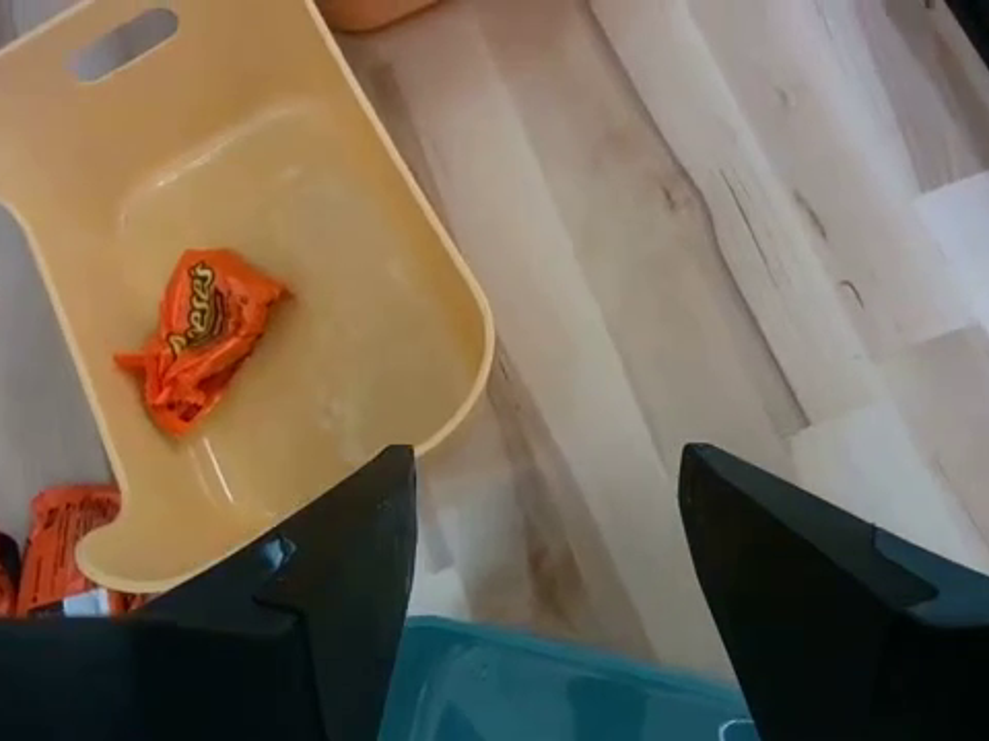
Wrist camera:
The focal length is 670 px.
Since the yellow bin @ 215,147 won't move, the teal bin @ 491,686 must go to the left in the image to meet it.
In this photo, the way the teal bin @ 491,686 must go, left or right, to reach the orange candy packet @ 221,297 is left.
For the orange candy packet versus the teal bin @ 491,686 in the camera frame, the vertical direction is up.
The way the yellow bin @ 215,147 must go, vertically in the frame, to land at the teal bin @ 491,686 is down.
